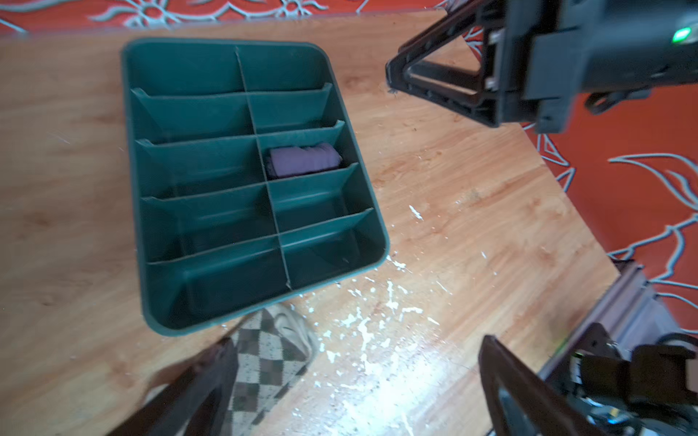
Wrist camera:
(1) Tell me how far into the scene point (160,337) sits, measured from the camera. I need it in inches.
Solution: 10.4
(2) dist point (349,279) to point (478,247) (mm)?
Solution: 239
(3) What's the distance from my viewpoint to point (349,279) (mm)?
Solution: 341
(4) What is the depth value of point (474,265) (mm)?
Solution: 410
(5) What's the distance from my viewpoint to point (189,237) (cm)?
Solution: 30.1
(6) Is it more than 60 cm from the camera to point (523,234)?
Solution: No
